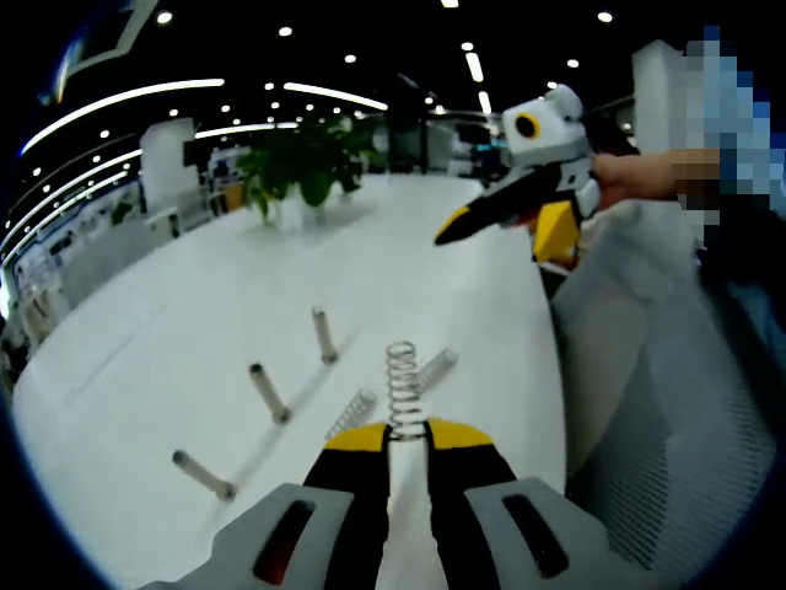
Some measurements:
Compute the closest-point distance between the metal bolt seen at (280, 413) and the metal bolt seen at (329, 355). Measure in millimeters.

63

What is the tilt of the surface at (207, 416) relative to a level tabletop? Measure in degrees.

0

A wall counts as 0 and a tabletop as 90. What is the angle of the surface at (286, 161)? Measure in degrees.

11

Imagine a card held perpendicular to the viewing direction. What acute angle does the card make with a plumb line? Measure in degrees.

32

